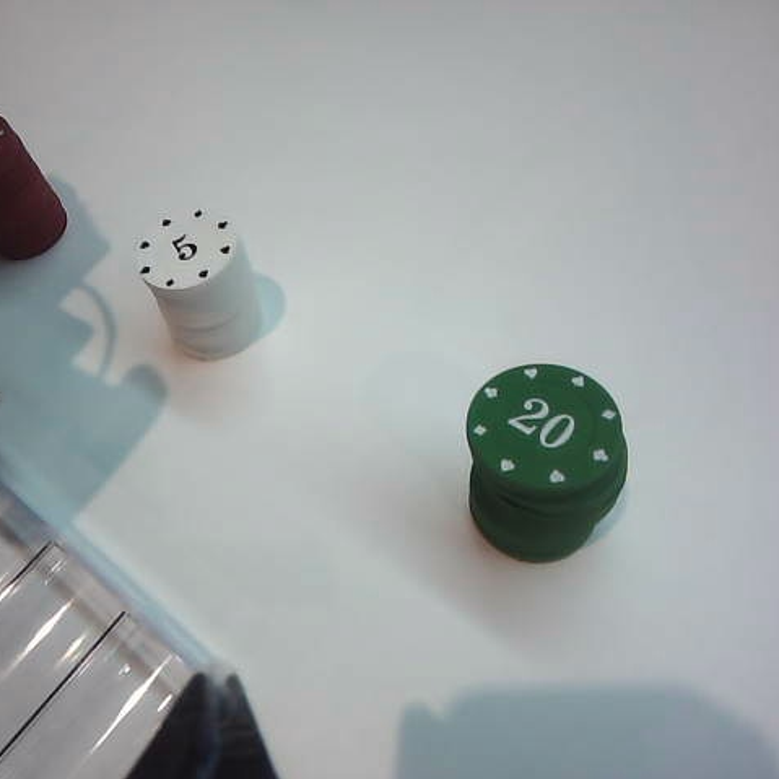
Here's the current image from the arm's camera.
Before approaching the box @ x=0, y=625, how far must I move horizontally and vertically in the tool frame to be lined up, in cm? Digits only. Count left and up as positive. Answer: [9.3, -12.5]
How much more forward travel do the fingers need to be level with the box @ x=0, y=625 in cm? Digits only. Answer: 11.4
